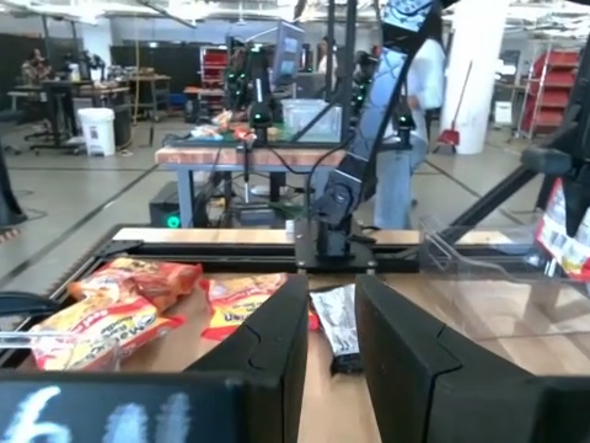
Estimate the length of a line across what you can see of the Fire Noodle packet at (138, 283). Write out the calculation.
True span ≈ 14.0 cm
Endpoints: (84, 278), (192, 289)
Apparent span = √((192 - 84)² + (289 - 278)²) = 109 px
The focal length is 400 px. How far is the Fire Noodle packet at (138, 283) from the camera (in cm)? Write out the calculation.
Distance = focal length × true span / apparent span = 400 × 14.0 / 109 = 51.4 cm
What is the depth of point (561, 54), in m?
4.879
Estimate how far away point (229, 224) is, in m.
2.742
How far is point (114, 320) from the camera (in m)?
0.428
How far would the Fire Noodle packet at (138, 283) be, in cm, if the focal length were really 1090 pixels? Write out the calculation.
Distance = focal length × true span / apparent span = 1090 × 14.0 / 109 = 140.0 cm
